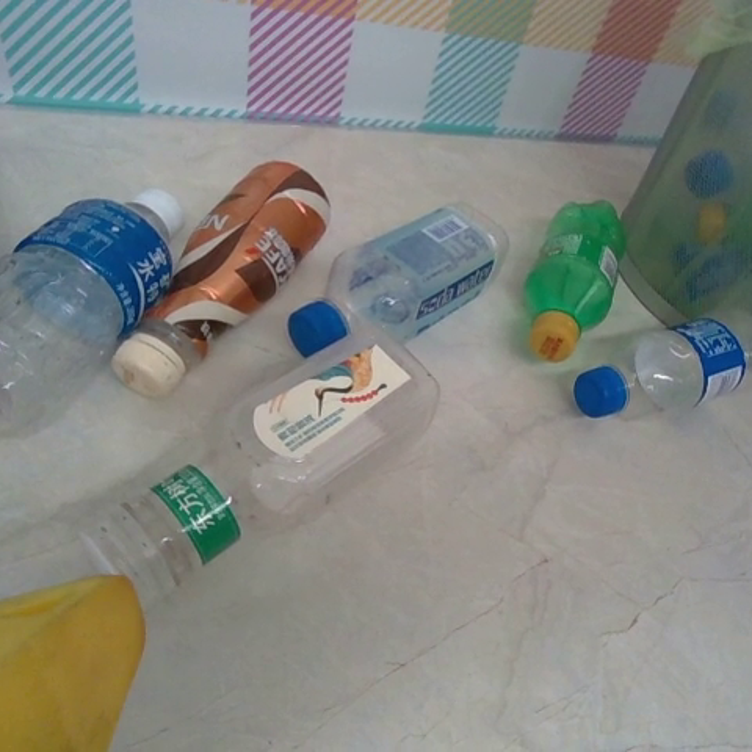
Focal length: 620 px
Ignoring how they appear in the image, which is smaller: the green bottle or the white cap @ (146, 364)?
the white cap

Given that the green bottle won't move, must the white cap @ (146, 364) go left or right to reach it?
right

